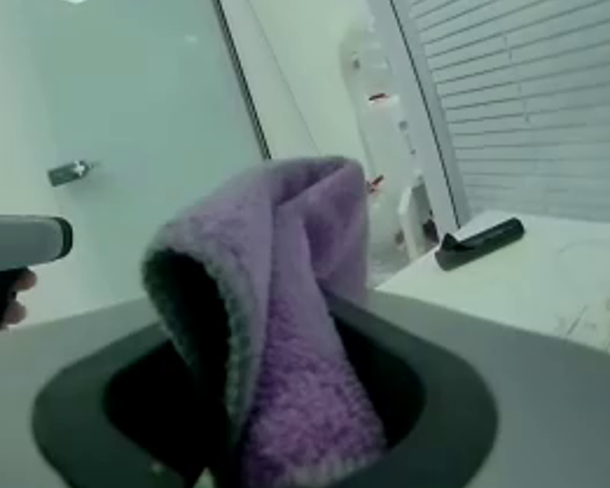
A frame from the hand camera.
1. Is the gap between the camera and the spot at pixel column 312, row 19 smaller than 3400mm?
Yes
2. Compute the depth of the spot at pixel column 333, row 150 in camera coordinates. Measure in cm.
Around 189.8cm.
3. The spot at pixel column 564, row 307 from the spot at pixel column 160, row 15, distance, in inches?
About 60.1in.
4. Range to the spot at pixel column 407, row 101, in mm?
The depth is 567mm.
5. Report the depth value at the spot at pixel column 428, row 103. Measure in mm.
548mm.
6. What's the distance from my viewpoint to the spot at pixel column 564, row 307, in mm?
About 321mm from the camera.
